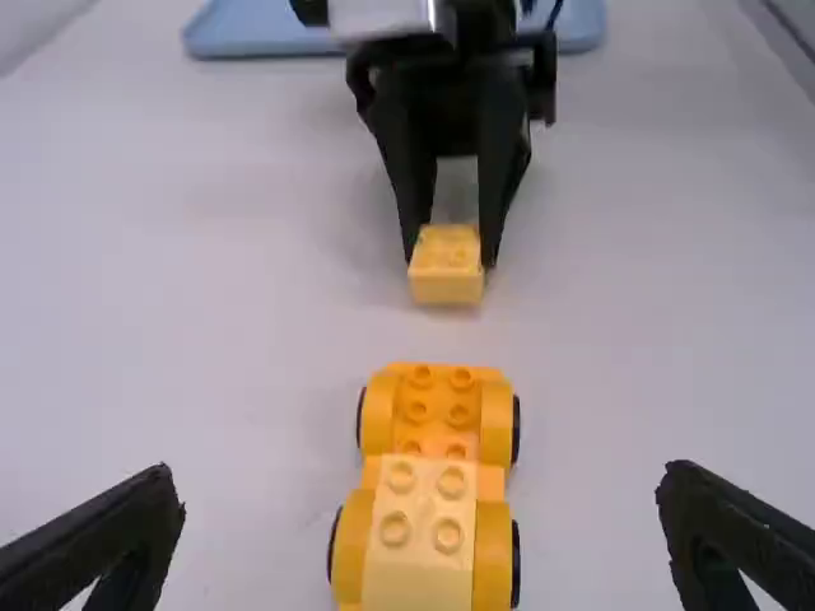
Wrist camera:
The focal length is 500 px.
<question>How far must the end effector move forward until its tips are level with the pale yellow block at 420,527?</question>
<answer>0.035 m</answer>
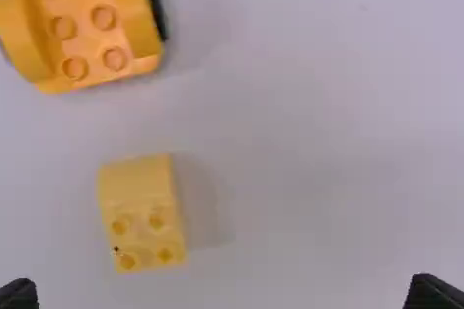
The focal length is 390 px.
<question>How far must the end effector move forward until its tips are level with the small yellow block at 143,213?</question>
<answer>0.064 m</answer>
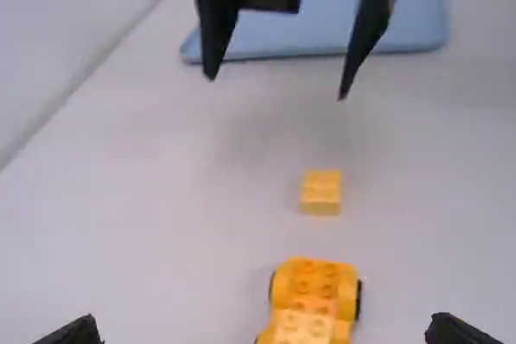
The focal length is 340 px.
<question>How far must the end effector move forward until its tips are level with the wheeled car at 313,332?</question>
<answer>0.074 m</answer>
